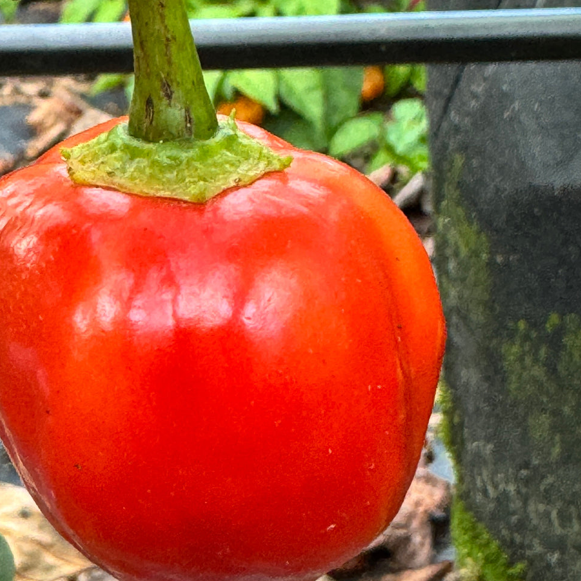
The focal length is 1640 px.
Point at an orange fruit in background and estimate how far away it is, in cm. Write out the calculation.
Location: (244, 110)
Endpoints: (219, 104), (264, 114)
Apparent size = √((264 − 219)² + (114 − 104)²) = 46 px
True size ≈ 2.5 cm
Distance from the camera = focal length × true size ÷ apparent size = 1640 × 2.5 ÷ 46 = 89.1 cm
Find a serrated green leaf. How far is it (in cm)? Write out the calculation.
Location: (341, 95)
Endpoints: (327, 141), (347, 66)
Apparent size = √((347 − 327)² + (141 − 66)²) = 78 px
True size ≈ 4.0 cm
Distance from the camera = focal length × true size ÷ apparent size = 1640 × 4.0 ÷ 78 = 84.1 cm
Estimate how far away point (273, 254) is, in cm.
36.0
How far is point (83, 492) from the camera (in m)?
0.366
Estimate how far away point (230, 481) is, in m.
0.362
